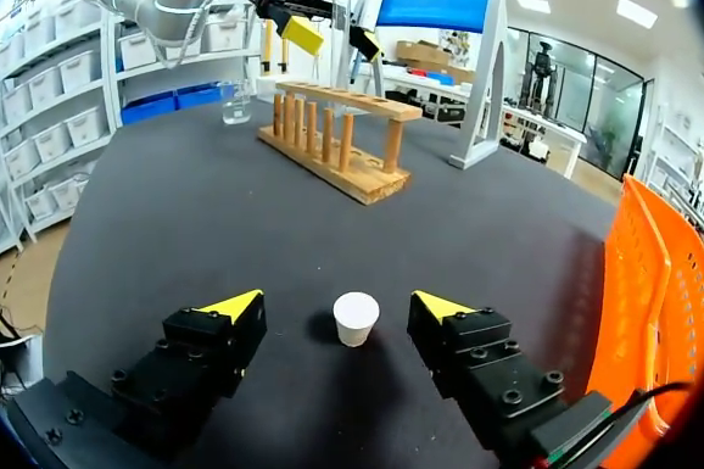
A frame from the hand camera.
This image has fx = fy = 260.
Which direction on screen, down or up, brings the wooden rack seen at (367, 177) to the blue bar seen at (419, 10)?
Answer:
up
Based on the photo, is the wooden rack seen at (367, 177) too wide to grip with fingers that open to 2 inches? (yes/no)
Answer:
Yes.
